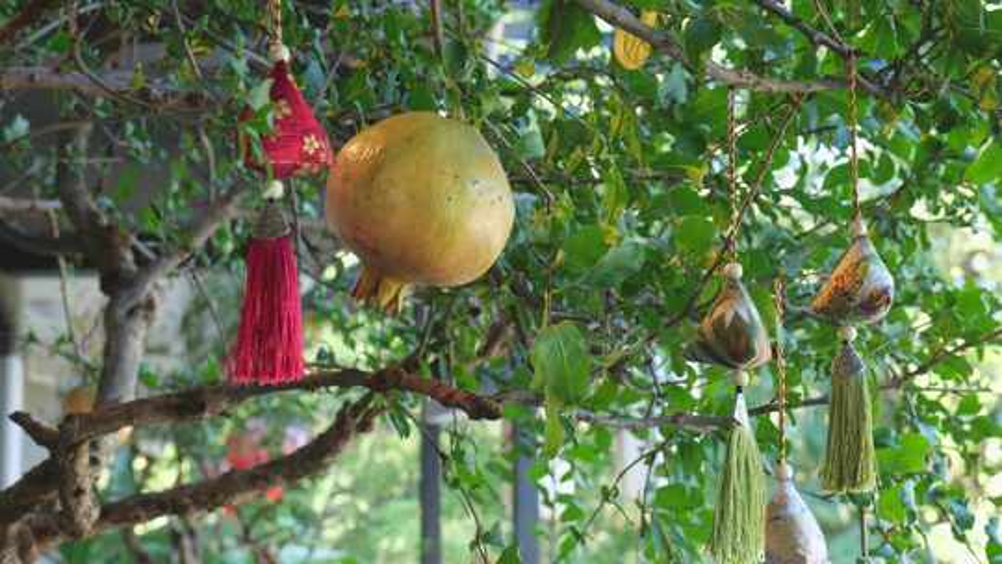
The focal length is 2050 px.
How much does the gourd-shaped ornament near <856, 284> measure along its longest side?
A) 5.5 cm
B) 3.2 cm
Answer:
A) 5.5 cm
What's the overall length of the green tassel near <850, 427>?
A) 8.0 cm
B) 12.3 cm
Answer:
A) 8.0 cm
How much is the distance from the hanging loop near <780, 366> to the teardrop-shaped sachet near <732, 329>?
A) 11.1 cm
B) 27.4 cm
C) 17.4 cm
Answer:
A) 11.1 cm
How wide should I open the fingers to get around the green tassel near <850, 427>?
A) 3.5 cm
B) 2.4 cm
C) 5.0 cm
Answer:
B) 2.4 cm
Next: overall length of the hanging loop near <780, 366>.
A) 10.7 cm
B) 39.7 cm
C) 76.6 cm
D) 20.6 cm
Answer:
A) 10.7 cm
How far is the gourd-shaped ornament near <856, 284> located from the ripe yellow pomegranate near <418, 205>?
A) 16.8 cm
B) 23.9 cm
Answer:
B) 23.9 cm
